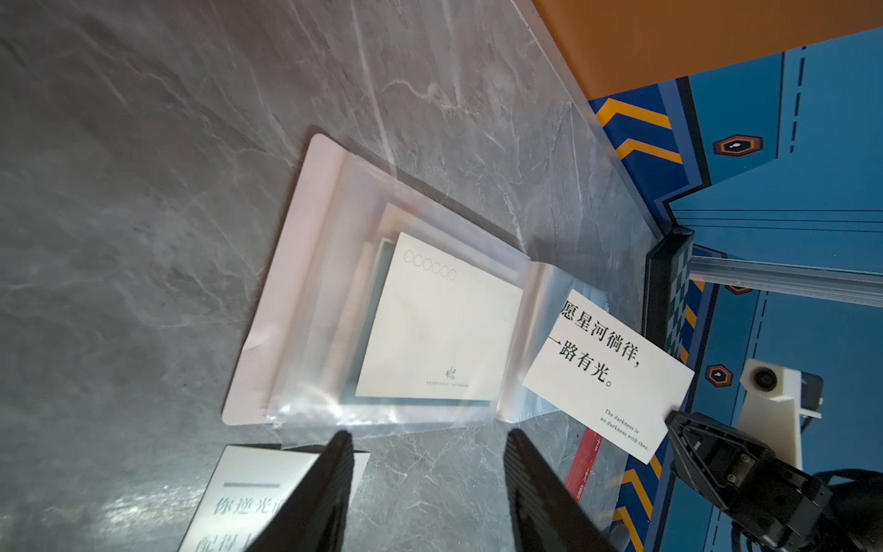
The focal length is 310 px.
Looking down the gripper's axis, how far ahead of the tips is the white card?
Around 15.2 cm

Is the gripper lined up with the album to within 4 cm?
No

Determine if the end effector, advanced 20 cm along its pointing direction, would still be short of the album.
No

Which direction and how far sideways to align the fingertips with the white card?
16.0 cm to the right

